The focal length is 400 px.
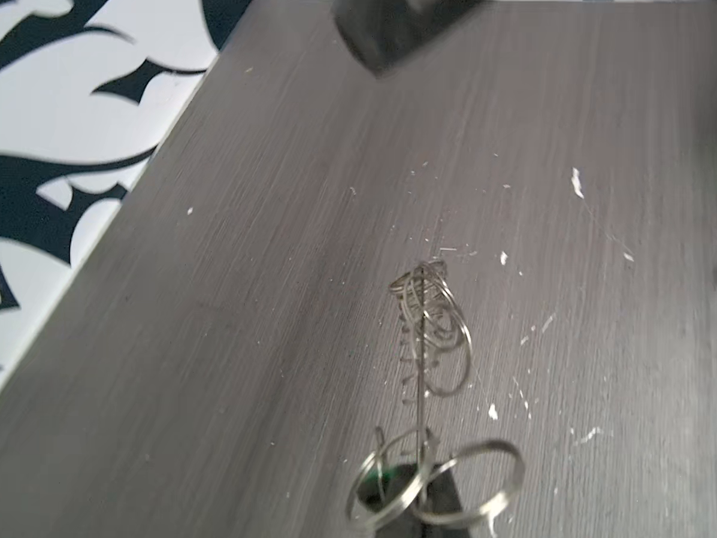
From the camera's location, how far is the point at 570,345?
32.7 cm

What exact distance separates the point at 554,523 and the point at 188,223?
484 mm

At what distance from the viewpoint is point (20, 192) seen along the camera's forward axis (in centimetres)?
51.7

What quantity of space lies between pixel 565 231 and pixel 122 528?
0.476 m

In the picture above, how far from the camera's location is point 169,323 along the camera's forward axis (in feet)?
1.545

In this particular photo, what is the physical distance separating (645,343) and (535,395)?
0.334 feet

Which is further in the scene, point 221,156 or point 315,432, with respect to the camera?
point 221,156

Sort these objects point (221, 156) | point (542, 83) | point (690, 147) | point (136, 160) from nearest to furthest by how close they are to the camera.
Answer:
point (690, 147)
point (542, 83)
point (221, 156)
point (136, 160)

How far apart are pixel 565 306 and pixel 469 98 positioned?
272 millimetres

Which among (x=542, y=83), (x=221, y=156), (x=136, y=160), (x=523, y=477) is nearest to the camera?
(x=523, y=477)

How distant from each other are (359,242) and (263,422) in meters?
0.187

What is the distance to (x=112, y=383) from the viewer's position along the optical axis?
1.509ft

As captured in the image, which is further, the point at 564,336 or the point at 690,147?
the point at 690,147

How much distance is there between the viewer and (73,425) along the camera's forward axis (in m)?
0.453

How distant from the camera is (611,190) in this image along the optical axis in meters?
0.372

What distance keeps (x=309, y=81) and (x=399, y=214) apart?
0.869ft

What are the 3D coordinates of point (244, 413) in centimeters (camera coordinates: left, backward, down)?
(10.1, -39.8, 12.6)

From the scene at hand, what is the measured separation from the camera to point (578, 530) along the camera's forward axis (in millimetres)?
275

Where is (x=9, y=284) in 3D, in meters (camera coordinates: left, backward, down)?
(0.389, -0.524, 0.015)

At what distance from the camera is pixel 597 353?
1.041 feet

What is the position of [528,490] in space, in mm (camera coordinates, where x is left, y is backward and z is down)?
(-133, -296, 160)

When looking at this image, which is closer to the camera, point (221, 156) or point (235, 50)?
point (221, 156)

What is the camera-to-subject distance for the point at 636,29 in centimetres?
44.6
